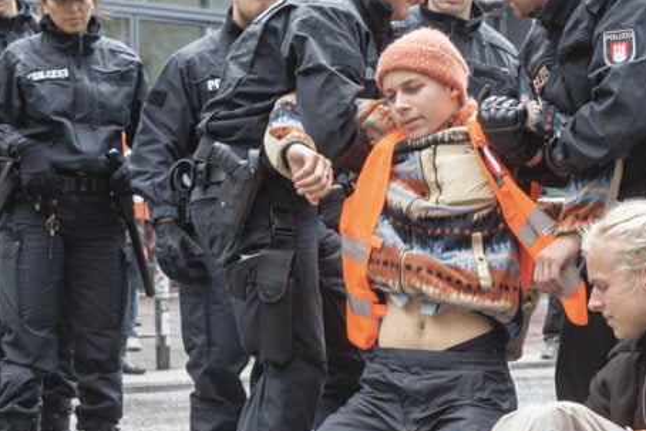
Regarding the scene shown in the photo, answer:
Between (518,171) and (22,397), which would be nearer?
(518,171)

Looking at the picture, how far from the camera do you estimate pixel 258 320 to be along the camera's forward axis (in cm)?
521

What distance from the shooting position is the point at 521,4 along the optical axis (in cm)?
485

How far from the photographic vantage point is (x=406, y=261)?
4.51m

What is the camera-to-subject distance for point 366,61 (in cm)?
531

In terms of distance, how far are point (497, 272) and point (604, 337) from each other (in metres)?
0.56

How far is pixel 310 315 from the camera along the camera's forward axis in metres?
5.27

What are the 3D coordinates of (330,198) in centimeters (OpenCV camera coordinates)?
(3, -6, 588)

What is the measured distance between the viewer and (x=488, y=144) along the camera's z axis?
4.58 m

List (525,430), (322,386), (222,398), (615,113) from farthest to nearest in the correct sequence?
(222,398) > (322,386) > (615,113) > (525,430)

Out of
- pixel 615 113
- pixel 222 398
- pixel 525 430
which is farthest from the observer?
pixel 222 398

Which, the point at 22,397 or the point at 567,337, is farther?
the point at 22,397

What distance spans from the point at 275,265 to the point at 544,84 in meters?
1.01

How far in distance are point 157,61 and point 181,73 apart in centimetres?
1166

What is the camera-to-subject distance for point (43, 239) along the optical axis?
22.4 ft

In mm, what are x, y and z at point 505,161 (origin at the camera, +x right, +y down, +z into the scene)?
(513, -153, 4678)

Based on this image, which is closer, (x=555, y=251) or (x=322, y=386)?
(x=555, y=251)

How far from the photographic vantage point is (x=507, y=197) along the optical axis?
4.49 meters

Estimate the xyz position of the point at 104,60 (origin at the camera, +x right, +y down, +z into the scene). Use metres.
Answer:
(-0.91, -0.65, 7.11)

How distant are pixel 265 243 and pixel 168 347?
711 cm

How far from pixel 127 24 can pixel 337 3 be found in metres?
13.0

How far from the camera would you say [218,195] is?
5607mm

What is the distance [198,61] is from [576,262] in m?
2.59
